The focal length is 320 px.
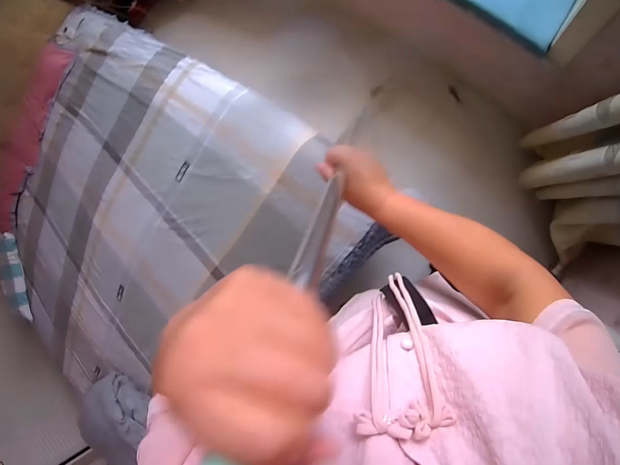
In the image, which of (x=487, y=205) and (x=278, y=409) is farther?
(x=487, y=205)

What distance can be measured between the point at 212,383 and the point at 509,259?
31.8cm

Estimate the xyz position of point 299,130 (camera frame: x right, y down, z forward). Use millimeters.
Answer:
(-26, -269, 822)

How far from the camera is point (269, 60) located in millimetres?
1422

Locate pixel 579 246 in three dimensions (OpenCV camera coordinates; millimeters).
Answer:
(988, 34, 875)

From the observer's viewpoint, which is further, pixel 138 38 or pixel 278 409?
pixel 138 38

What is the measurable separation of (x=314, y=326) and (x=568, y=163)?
37.29 inches

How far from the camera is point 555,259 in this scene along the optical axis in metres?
0.924

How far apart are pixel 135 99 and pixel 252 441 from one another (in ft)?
4.133

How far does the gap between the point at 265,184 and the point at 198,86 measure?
1.424 feet

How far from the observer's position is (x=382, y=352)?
0.793ft

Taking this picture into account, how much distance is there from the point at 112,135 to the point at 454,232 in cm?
126.0

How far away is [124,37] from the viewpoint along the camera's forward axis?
1032 millimetres

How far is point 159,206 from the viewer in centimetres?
100.0

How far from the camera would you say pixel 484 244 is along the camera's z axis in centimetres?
33.1

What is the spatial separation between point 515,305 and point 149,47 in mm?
1375

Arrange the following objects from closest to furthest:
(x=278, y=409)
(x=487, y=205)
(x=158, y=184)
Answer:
(x=278, y=409) < (x=158, y=184) < (x=487, y=205)

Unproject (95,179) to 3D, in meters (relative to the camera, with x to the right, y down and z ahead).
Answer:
(-0.892, -0.233, 1.121)

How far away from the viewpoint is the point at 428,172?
1.306m

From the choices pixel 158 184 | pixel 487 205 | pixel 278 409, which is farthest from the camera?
pixel 487 205

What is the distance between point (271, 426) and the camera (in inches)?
3.39

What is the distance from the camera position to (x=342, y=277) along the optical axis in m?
0.811
